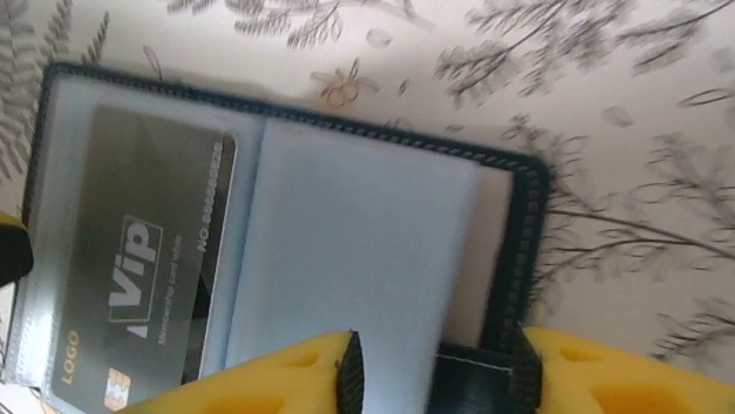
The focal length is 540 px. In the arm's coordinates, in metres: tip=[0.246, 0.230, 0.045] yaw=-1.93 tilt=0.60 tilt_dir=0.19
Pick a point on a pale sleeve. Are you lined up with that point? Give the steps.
Pale sleeve: at (353, 262)
Spot straight below the gripper: (486, 311)
Error right in the image ≈ -0.028 m
Error up in the image ≈ 0.012 m
Image right, in the arm's axes = (cos(yaw), sin(yaw)) = (cos(-1.93), sin(-1.93)) = (-0.352, -0.936)
Image up, in the arm's axes = (-sin(yaw), cos(yaw)) = (0.936, -0.352)
Move = error right * image right + error up * image up = -0.028 * (-0.352, -0.936) + 0.012 * (0.936, -0.352) = (0.021, 0.022) m
New position = tip + move = (0.246, 0.230) + (0.021, 0.022) = (0.267, 0.252) m
Length of the move = sqrt(0.021^2 + 0.022^2) = 0.030 m
Lined up (within 0.02 m)? 0.030 >= 0.02, so no
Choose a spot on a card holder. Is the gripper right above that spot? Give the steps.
Card holder: at (532, 233)
Spot straight below the gripper: (486, 311)
Error right in the image ≈ 0.010 m
Error up in the image ≈ 0.018 m
Image right, in the arm's axes = (cos(yaw), sin(yaw)) = (cos(-1.93), sin(-1.93)) = (-0.352, -0.936)
Image up, in the arm's axes = (-sin(yaw), cos(yaw)) = (0.936, -0.352)
Move = error right * image right + error up * image up = 0.010 * (-0.352, -0.936) + 0.018 * (0.936, -0.352) = (0.013, -0.016) m
New position = tip + move = (0.246, 0.230) + (0.013, -0.016) = (0.259, 0.214) m
Length of the move = sqrt(0.013^2 + (-0.016)^2) = 0.021 m
Lined up (within 0.02 m)? 0.021 >= 0.02, so no
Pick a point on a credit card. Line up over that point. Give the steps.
Credit card: at (133, 252)
Spot straight below the gripper: (486, 311)
Error right in the image ≈ -0.095 m
Error up in the image ≈ 0.012 m
Image right, in the arm's axes = (cos(yaw), sin(yaw)) = (cos(-1.93), sin(-1.93)) = (-0.352, -0.936)
Image up, in the arm's axes = (-sin(yaw), cos(yaw)) = (0.936, -0.352)
Move = error right * image right + error up * image up = -0.095 * (-0.352, -0.936) + 0.012 * (0.936, -0.352) = (0.045, 0.085) m
New position = tip + move = (0.246, 0.230) + (0.045, 0.085) = (0.291, 0.315) m
Length of the move = sqrt(0.045^2 + 0.085^2) = 0.096 m
Lined up before moving (within 0.02 m)? 0.096 >= 0.02, so no
